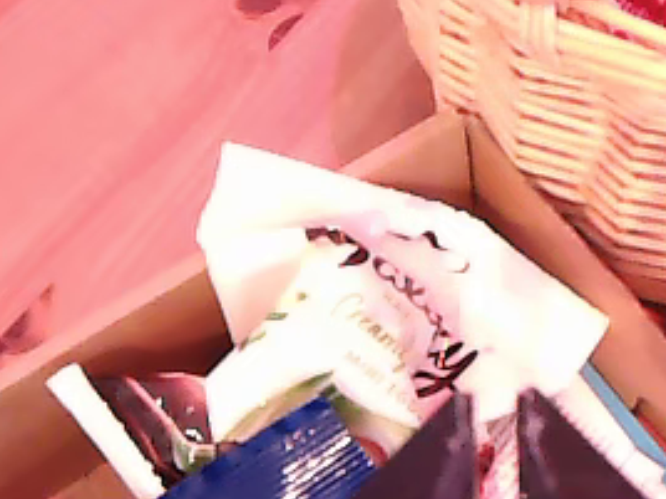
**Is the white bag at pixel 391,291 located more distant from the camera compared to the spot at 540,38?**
Yes

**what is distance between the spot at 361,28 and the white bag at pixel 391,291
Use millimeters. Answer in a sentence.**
The vector from the spot at 361,28 to the white bag at pixel 391,291 has a length of 150 millimeters.

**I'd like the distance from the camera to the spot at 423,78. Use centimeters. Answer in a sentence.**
The distance between the lens and the spot at 423,78 is 38.8 centimeters.

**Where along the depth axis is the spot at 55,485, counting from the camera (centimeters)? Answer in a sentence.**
The estimated depth of the spot at 55,485 from the camera is 32.7 centimeters.

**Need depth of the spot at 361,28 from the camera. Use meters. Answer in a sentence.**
Seen from the camera, the spot at 361,28 lies at a depth of 0.401 meters.

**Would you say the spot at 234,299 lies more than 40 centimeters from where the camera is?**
No

